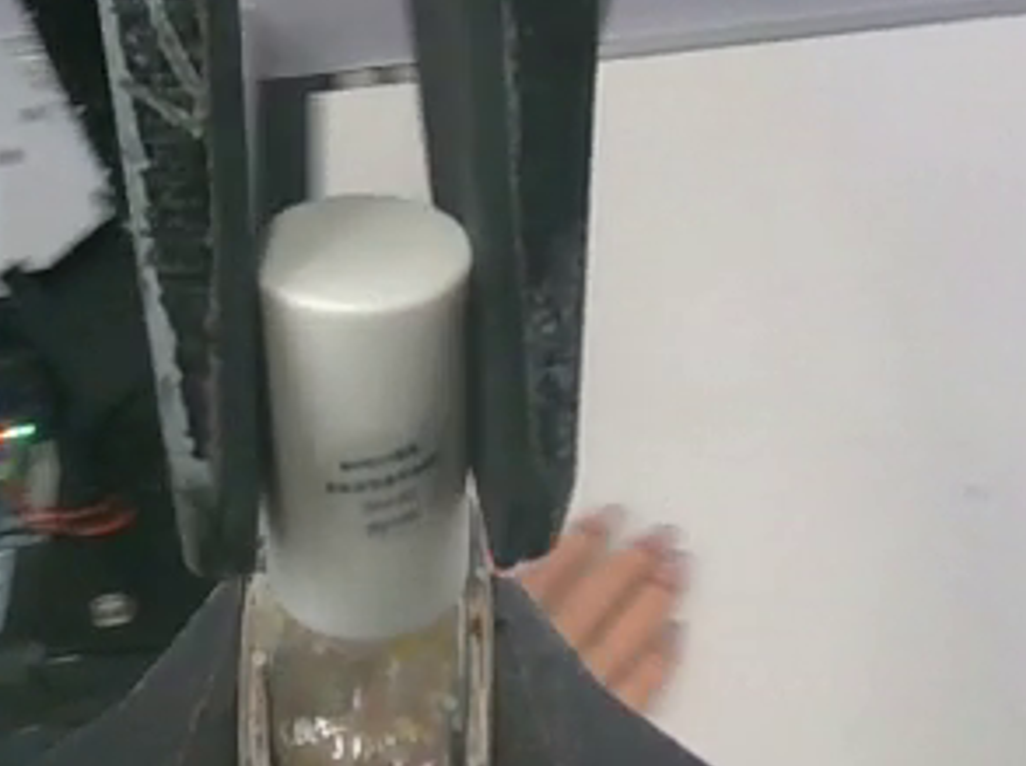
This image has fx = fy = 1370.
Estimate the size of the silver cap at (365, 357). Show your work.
Physical size ≈ 3.3 cm
Opposite edges: (365, 197), (365, 638)
Size in pixels = 638 - 197 = 441 px
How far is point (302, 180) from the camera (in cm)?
71.1
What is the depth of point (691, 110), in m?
0.702
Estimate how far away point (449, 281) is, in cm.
8.6
